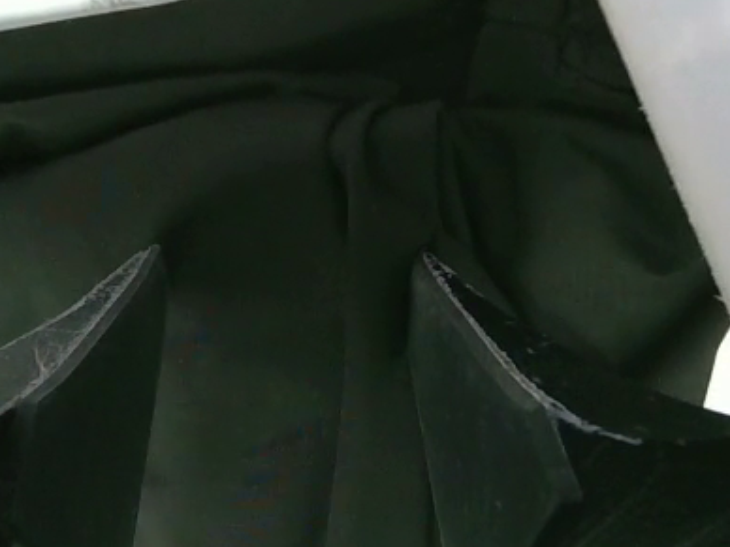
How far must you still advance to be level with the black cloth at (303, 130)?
around 2.3 cm
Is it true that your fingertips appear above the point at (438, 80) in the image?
no
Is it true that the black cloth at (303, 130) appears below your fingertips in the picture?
no
